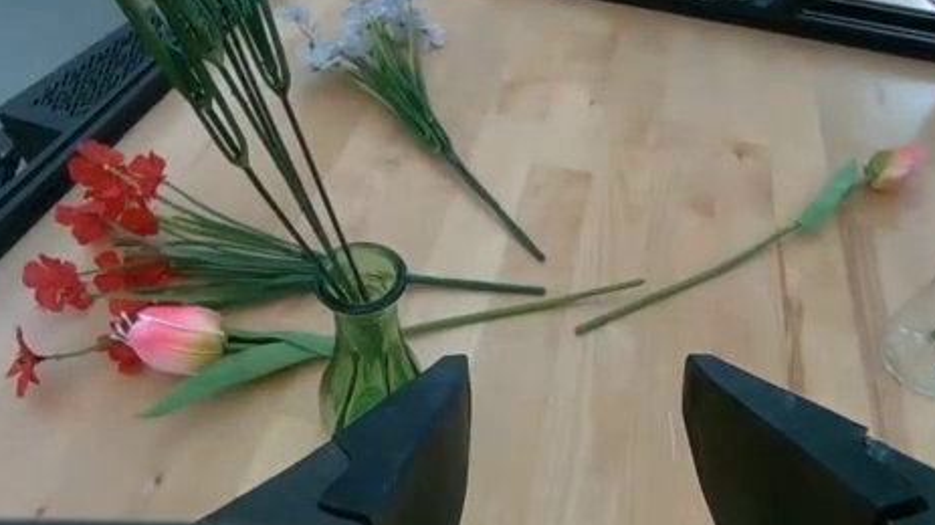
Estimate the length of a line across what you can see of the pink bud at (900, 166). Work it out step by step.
Physical size ≈ 4.3 cm
Edge pixels: (866, 175), (921, 162)
Apparent size = √((921 - 866)² + (175 - 162)²) = 57 px
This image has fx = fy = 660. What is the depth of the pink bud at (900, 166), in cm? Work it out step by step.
Distance = focal length × physical size / apparent size = 660 × 4.3 / 57 = 49.8 cm
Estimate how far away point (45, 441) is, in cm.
32.9
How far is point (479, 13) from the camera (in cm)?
65.2
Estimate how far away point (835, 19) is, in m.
0.68
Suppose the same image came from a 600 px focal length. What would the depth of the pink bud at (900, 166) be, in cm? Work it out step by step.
Distance = focal length × physical size / apparent size = 600 × 4.3 / 57 = 45.3 cm
